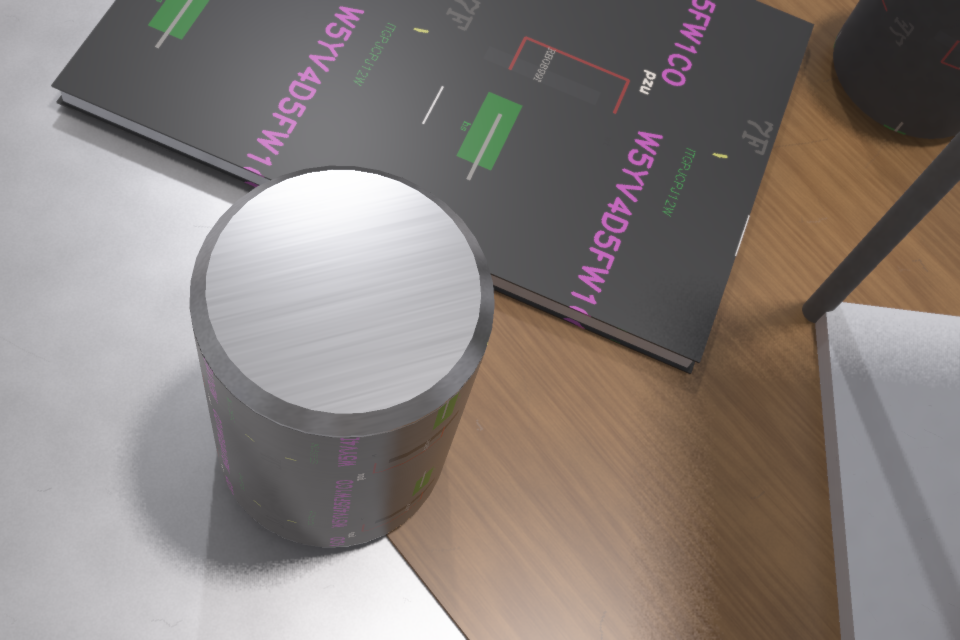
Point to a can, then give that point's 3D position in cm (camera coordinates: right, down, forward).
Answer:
(338, 348), at (-3.3, 0.7, 26.3)

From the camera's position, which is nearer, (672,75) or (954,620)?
(954,620)

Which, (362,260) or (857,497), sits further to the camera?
(857,497)

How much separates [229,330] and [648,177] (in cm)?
20.7

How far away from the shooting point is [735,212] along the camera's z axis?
1.372ft

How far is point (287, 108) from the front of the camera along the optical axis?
0.409m

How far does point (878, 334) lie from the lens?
40.5cm

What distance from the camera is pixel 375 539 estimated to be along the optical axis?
0.358m

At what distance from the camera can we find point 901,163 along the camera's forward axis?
1.488ft

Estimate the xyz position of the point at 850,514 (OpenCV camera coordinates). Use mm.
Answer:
(123, 65, 373)

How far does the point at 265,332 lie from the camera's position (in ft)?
0.859

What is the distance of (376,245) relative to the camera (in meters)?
0.276

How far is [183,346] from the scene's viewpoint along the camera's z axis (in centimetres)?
37.7

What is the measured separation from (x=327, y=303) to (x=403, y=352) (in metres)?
0.022

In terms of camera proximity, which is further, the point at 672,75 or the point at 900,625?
the point at 672,75

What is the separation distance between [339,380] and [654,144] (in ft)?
0.689

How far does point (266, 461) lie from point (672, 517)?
150 mm

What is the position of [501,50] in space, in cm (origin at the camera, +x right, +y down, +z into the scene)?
(0.8, -10.5, 43.5)
